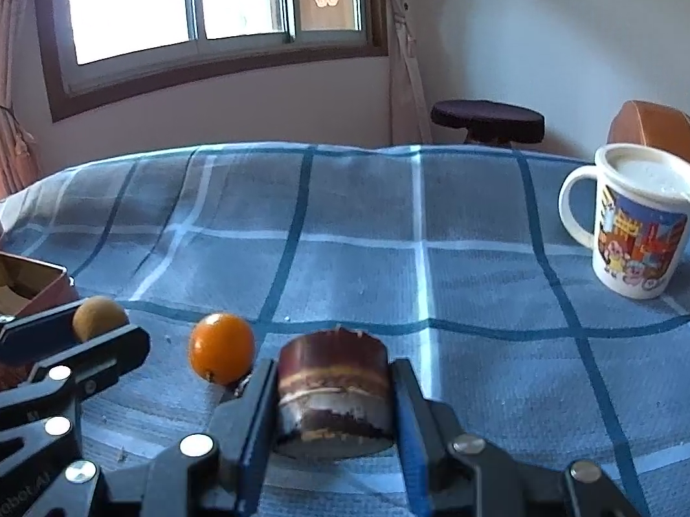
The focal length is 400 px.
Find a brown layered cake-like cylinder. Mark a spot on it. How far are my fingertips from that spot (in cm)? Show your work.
Where the fingertips would meet: at (333, 378), depth ≈ 12.9 cm
Brown layered cake-like cylinder: at (333, 376), depth ≈ 10.0 cm
Forward = object depth − fingertip depth = 10.0 − 12.9 = -2.9 cm
Right of the fingertips ≈ 0.0 cm
Down from the fingertips ≈ -0.9 cm
Distance = √(forward² + right² + down²) = √((-2.9)² + 0.0² + (-0.9)²) = 3.0 cm
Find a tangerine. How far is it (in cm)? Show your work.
Position in the image: (221, 345)
Opposite edges: (215, 383), (228, 313)
Span in pixels = √((228 − 215)² + (383 − 313)²) = 71 px
True span ≈ 3.8 cm
Distance from the camera = focal length × true span / span in pixels = 400 × 3.8 / 71 = 21.4 cm
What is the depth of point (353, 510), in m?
0.140
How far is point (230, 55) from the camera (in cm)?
139.2
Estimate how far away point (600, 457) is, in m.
0.143
